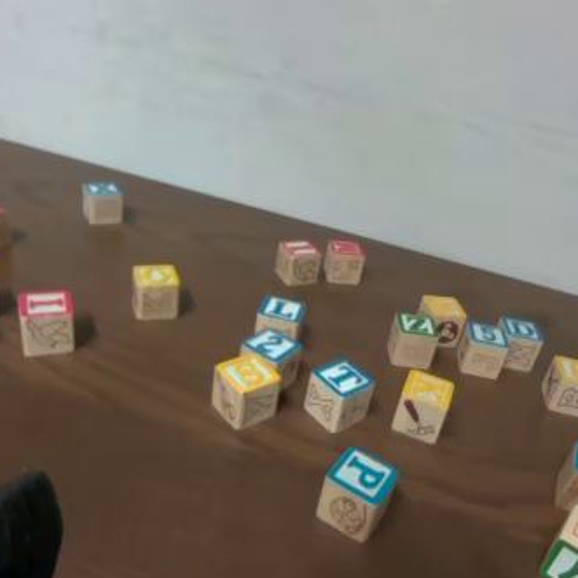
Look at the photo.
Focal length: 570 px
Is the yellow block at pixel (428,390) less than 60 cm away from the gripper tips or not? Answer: Yes
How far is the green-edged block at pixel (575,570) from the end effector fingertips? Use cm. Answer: 24.3 cm in a straight line.
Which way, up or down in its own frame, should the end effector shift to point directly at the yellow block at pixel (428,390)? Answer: To aim directly at the yellow block at pixel (428,390), the end effector must shift, in its own frame, down.
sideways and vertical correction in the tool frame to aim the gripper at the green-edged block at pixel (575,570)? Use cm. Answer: The gripper should go 12.0 cm to the right and 16.5 cm down.
